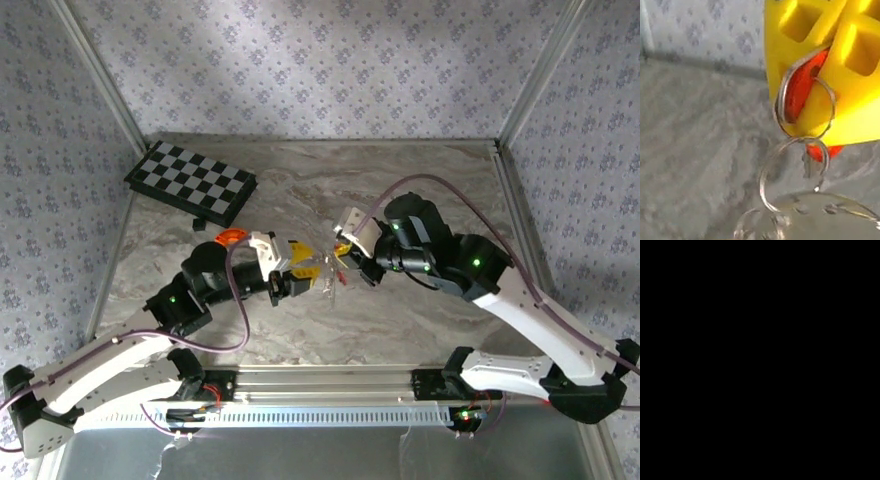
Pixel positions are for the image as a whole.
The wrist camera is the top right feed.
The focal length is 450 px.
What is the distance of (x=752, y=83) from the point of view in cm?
78.7

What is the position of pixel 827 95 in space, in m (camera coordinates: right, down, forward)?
(0.017, -0.006, 0.112)

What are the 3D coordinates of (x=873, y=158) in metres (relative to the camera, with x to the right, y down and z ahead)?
(0.155, 0.052, 0.596)

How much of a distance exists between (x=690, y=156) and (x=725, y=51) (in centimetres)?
32.6

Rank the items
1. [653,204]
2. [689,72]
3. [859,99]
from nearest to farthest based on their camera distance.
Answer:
[859,99] → [653,204] → [689,72]

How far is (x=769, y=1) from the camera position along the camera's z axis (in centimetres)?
12.6

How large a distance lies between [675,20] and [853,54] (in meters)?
0.834

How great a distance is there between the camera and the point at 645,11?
922 millimetres

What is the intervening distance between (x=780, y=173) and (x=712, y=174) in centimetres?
8.8

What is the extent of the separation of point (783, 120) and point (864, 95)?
23mm

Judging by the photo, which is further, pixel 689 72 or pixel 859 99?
pixel 689 72

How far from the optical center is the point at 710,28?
876 mm

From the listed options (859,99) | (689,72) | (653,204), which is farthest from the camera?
(689,72)

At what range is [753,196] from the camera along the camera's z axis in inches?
21.77

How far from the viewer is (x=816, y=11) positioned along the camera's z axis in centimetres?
11.7

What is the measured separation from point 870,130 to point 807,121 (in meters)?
0.017

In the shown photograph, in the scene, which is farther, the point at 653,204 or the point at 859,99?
the point at 653,204

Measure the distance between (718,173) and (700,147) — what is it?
6.5 cm

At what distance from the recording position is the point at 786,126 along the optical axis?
0.392ft

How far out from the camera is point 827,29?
4.46 inches

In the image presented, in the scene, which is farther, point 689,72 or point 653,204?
point 689,72

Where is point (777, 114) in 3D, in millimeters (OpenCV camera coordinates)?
(5, -1, 117)

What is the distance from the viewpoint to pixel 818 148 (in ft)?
0.425
